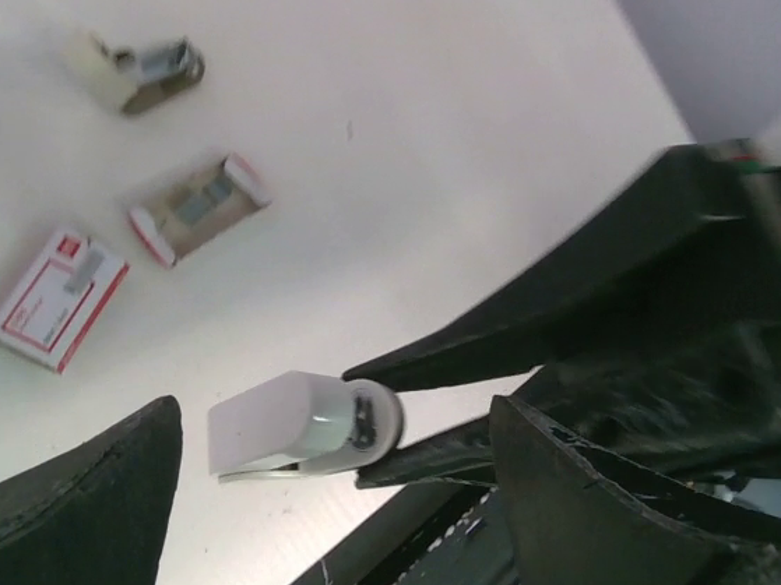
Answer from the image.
Operator: Where does the box located at (45, 317) sit laterally compared with the fingertips in millimeters?
Robot: left by 145 millimeters
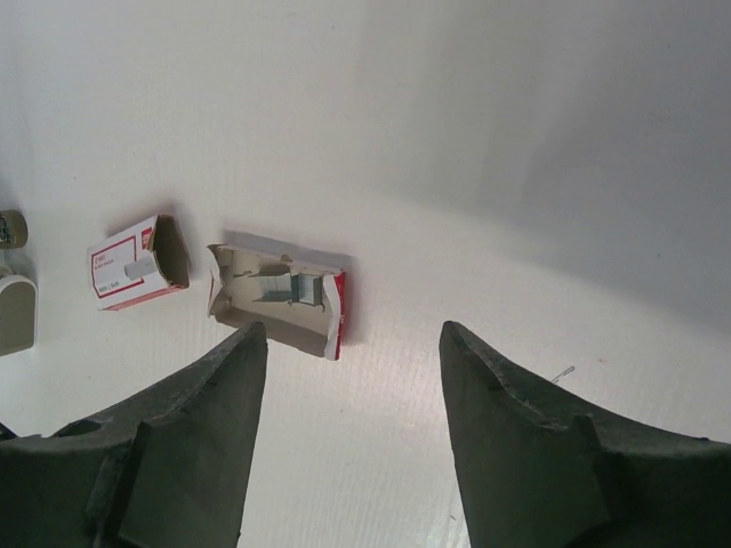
Operator: Where does the small red-and-white cardboard box located at (141, 259) sit laterally compared with the fingertips in millimeters?
Robot: left by 110 millimeters
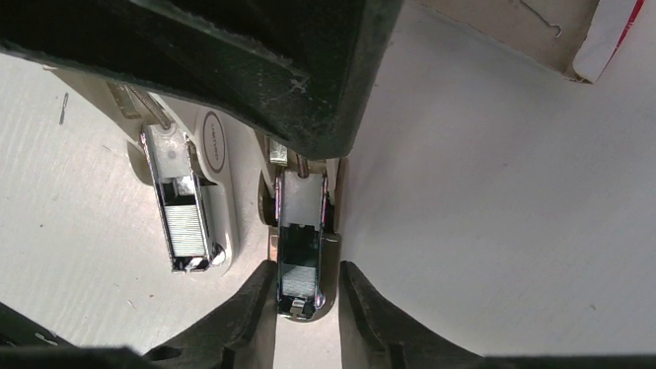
Operator: Where does the small red-and-white cardboard box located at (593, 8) sit laterally compared with the fingertips in millimeters?
Robot: right by 90 millimeters
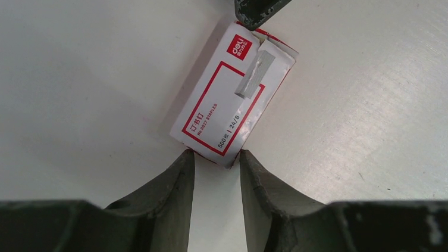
Operator: Where does the small red-and-white cardboard box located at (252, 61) sit laterally compared with the fingertips in millimeters?
Robot: right by 18 millimeters
